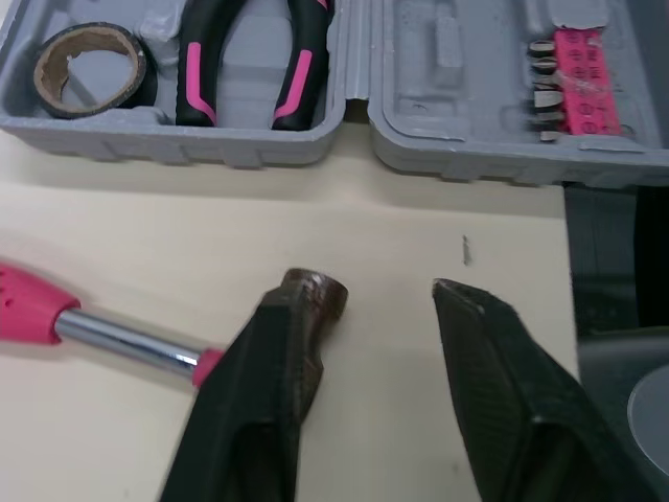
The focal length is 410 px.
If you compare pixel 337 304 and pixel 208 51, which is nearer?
pixel 337 304

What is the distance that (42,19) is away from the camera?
147mm

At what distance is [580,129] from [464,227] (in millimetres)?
49

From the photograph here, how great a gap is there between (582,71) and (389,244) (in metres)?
0.088

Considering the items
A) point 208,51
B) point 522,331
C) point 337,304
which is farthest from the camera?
point 208,51

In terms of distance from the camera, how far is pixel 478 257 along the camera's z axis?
0.140 meters

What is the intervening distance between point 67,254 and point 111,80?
6.3cm

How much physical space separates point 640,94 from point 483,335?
0.139m

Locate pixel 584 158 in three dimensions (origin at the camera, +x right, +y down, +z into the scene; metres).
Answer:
(0.077, -0.028, 0.125)

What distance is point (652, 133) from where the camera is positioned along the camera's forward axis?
14.5 cm

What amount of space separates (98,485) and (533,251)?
153 millimetres

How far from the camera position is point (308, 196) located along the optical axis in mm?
147

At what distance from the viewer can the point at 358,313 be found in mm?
131

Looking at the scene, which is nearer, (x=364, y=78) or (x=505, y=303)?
(x=505, y=303)

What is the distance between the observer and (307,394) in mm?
117

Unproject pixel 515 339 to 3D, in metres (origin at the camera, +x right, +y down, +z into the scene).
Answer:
(0.030, 0.015, 0.068)

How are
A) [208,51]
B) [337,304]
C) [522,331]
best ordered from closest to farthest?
[522,331] < [337,304] < [208,51]

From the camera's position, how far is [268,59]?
156 millimetres

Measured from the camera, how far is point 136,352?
0.397ft

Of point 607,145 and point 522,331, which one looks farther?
point 607,145

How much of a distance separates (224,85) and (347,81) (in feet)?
0.160

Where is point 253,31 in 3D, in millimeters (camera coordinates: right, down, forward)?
(-31, -85, 160)

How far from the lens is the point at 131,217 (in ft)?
0.471
